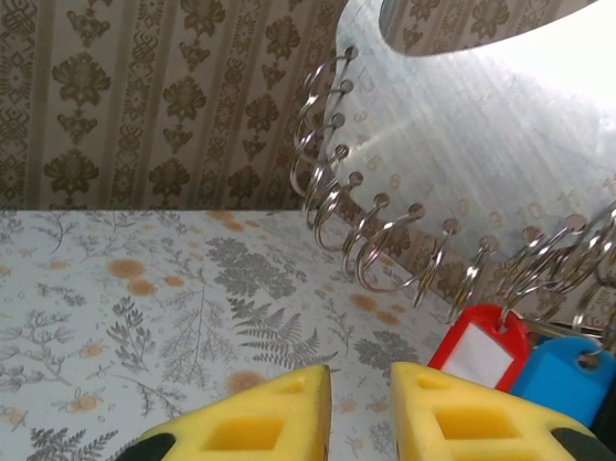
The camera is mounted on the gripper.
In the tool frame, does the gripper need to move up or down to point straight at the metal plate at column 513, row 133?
up
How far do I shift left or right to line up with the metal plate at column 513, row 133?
right by 37 mm
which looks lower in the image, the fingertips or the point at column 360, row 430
the point at column 360, row 430
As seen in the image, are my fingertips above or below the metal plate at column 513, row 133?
below
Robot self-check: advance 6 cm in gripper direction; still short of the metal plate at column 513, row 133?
no
